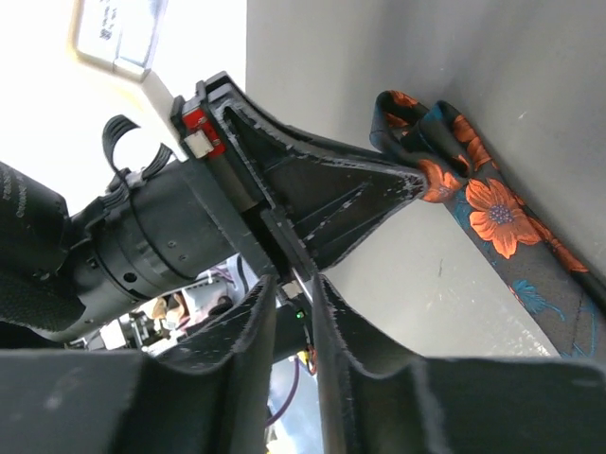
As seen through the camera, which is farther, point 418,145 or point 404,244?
point 404,244

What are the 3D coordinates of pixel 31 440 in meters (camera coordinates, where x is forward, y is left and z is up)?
(0.029, 0.021, -0.017)

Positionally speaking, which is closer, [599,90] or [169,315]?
[599,90]

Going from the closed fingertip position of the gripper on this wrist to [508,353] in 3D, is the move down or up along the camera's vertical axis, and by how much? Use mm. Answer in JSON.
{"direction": "down", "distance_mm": 52}

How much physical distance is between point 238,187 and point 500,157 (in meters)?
0.13

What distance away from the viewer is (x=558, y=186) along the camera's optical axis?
0.537ft

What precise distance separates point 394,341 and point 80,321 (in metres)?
0.16

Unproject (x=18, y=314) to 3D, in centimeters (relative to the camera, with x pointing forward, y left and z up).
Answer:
(15.4, 11.9, -3.5)

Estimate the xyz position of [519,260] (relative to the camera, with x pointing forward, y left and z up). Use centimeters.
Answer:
(17.6, -10.3, -1.5)

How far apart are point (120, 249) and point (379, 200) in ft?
0.41

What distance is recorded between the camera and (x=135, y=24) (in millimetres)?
127

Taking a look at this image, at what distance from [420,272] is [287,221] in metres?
0.14

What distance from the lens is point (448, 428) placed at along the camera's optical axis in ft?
0.10

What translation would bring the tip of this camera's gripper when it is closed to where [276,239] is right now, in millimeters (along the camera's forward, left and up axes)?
(25, 8, 16)

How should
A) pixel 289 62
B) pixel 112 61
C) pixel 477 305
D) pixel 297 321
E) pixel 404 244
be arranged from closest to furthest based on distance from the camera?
1. pixel 112 61
2. pixel 477 305
3. pixel 404 244
4. pixel 289 62
5. pixel 297 321

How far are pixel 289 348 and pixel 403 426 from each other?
435mm

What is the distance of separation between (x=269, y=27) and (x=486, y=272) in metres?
0.30

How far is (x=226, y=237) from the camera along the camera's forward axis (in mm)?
165

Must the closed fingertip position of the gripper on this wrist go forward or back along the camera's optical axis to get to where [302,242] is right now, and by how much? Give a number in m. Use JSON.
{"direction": "forward", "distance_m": 0.033}

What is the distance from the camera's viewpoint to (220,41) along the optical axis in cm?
48.3

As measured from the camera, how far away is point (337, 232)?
191 mm

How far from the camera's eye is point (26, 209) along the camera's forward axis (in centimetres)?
13.3

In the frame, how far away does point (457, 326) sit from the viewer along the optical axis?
0.805ft

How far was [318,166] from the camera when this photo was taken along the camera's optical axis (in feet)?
0.57

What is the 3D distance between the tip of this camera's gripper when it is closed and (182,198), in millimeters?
62

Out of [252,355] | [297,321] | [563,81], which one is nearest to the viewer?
[252,355]
